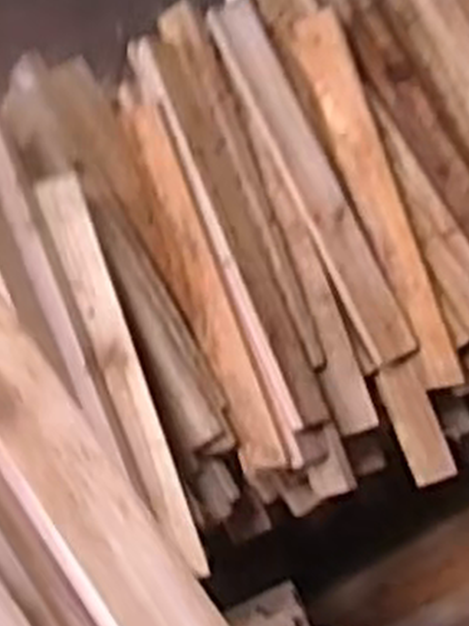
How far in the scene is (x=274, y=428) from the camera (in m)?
1.317

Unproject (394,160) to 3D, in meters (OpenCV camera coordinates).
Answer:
(0.198, -0.189, 1.404)

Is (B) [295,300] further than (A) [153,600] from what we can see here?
Yes

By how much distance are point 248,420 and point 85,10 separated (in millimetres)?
1218

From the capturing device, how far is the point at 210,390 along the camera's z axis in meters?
1.288

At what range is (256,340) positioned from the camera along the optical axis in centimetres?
132.7

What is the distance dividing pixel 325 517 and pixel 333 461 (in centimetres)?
43.9

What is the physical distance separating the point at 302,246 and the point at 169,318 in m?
0.214

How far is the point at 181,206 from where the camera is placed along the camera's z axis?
4.416 ft

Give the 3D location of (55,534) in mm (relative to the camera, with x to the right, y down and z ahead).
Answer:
(-90, 112, 542)

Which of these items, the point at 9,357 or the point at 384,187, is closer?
the point at 9,357

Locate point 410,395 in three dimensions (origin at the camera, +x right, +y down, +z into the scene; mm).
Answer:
(223, 106, 1419)

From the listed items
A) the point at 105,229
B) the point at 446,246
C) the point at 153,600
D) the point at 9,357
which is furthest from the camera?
the point at 446,246

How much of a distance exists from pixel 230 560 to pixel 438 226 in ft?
1.915

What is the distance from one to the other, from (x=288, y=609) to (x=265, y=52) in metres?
0.729

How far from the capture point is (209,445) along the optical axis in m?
1.268

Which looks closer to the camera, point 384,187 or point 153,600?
point 153,600

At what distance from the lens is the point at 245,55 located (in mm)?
1424

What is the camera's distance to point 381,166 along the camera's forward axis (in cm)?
140.4

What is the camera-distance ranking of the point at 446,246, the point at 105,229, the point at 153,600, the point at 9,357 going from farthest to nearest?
the point at 446,246
the point at 105,229
the point at 9,357
the point at 153,600

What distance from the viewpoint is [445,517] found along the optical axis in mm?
1854

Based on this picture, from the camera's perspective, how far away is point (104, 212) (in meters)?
1.297

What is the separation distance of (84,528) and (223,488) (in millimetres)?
800
